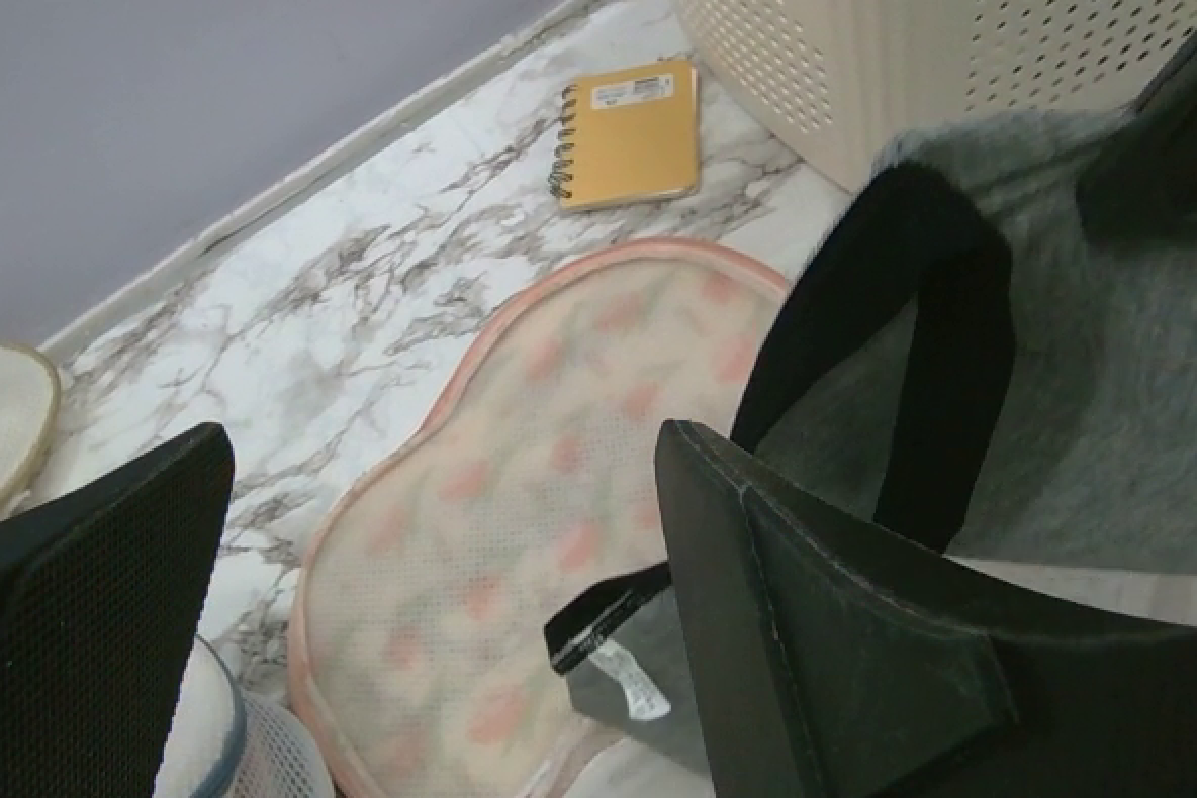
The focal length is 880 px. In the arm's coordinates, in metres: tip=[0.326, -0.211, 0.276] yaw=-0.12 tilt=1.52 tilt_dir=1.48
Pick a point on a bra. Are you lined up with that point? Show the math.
Bra: pixel (1117, 380)
Spot straight below the gripper: (703, 739)
Offset right in the picture ~ 0.116 m
Offset up in the picture ~ 0.016 m
Picture right, in the arm's axes = (cos(yaw), sin(yaw)) = (cos(-0.12), sin(-0.12)) = (0.993, -0.120)
Picture up, in the arm's axes = (-sin(yaw), cos(yaw)) = (0.120, 0.993)
Move = offset right * picture right + offset up * picture up = 0.116 * (0.993, -0.120) + 0.016 * (0.120, 0.993) = (0.117, 0.002) m
New position = tip + move = (0.326, -0.211) + (0.117, 0.002) = (0.443, -0.209) m
Length of the move = sqrt(0.117**2 + 0.002**2) = 0.117 m
Lined up (within 0.02 m)? 0.117 >= 0.02, so no
